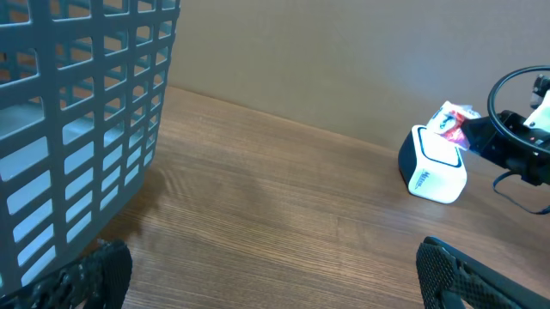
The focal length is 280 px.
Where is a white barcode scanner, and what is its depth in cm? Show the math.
Position in the image: (432, 168)
Endpoints: (401, 149), (462, 187)
Span in pixels = √((462 - 401)² + (187 - 149)²) = 72 px
Actual span ≈ 12.0 cm
Depth = focal length × actual span / span in pixels = 280 × 12.0 / 72 = 46.7 cm
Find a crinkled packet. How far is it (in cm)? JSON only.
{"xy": [459, 115], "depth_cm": 42.8}
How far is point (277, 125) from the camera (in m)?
0.58
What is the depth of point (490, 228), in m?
0.45
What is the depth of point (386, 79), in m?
0.56
